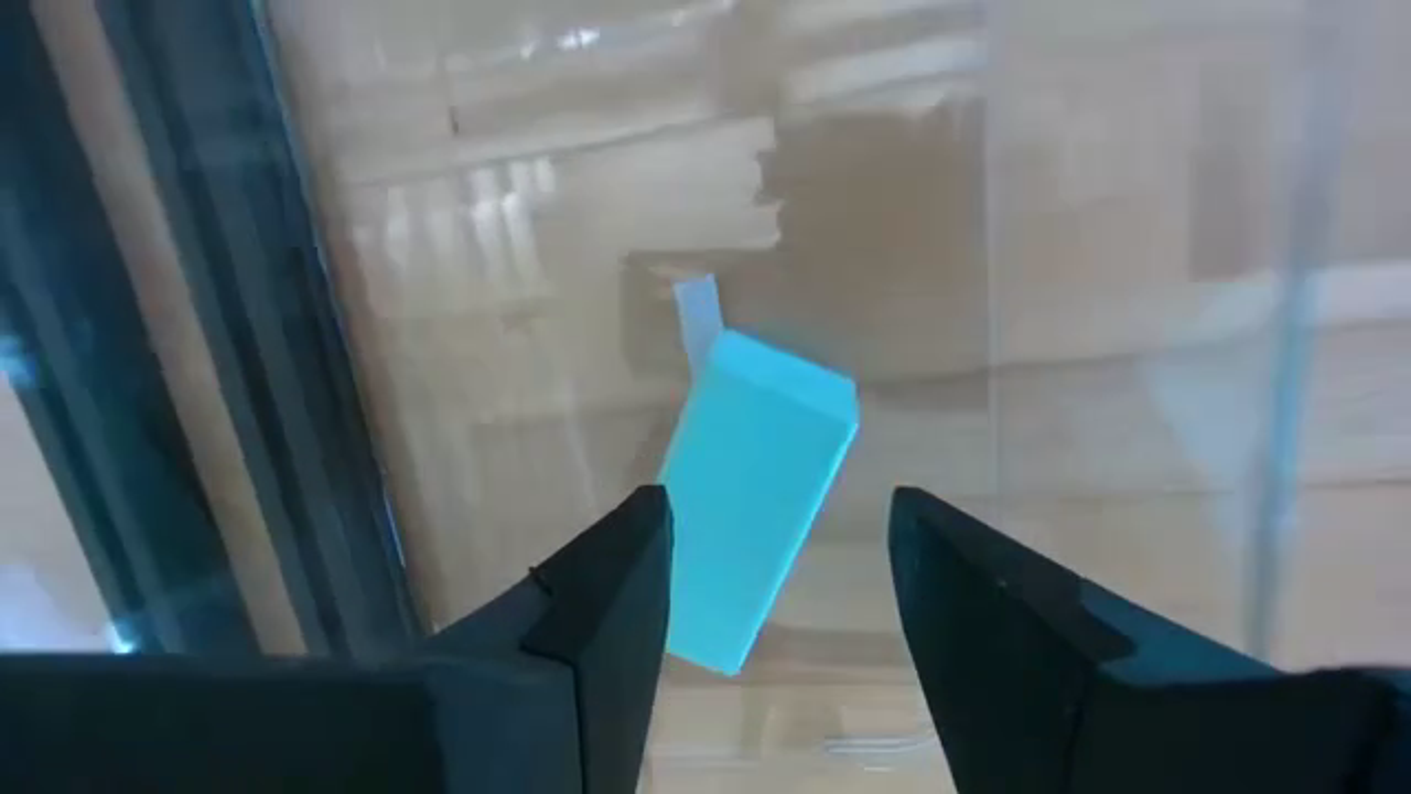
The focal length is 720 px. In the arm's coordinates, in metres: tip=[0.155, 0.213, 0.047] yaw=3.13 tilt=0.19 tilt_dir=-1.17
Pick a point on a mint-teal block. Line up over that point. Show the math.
Mint-teal block: pixel (757, 497)
Spot straight below the gripper: (776, 476)
Offset right in the picture ≈ -0.004 m
Offset up in the picture ≈ -0.005 m
Picture right, in the arm's axes = (cos(yaw), sin(yaw)) = (cos(3.13), sin(3.13)) = (-1.000, 0.012)
Picture up, in the arm's axes = (-sin(yaw), cos(yaw)) = (-0.012, -1.000)
Move = offset right × picture right + offset up × picture up = -0.004 × (-1.000, 0.012) + (-0.005) × (-0.012, -1.000) = (0.004, 0.005) m
Target = tip + move = (0.155, 0.213) + (0.004, 0.005) = (0.159, 0.218) m
Distance to move = √(0.004² + 0.005²) = 0.006 m
Already lined up (within 0.02 m)? 0.006 < 0.02, so yes
